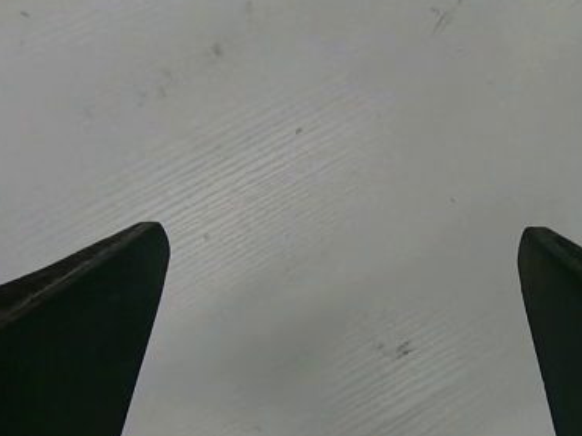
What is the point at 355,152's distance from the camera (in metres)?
0.332

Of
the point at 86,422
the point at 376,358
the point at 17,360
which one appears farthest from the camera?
the point at 376,358

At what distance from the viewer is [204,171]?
330 millimetres

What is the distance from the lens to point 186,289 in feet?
1.073

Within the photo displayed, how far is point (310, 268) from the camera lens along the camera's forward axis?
328 mm

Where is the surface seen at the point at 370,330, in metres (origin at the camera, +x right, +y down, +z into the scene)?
(0.042, 0.059, 0.327)

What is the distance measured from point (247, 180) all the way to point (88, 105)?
92mm

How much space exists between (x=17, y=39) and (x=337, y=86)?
170 millimetres

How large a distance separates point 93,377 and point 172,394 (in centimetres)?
21.5

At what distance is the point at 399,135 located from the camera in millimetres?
332

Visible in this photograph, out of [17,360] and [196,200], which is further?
[196,200]

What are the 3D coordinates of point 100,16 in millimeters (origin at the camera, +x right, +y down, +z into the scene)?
(-102, -109, 334)

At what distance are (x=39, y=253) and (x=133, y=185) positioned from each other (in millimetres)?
57

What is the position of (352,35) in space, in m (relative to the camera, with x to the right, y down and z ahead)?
(0.035, -0.103, 0.335)

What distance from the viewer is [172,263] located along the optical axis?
328 millimetres

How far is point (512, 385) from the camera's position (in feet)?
1.070

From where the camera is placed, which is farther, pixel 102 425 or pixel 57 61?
pixel 57 61

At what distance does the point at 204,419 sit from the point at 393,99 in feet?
0.640

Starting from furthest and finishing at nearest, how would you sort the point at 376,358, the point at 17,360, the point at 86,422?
the point at 376,358, the point at 86,422, the point at 17,360

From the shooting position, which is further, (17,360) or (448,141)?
(448,141)

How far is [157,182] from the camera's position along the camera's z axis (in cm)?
33.0

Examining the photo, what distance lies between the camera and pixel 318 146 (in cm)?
33.1

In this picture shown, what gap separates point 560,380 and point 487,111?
0.795ft
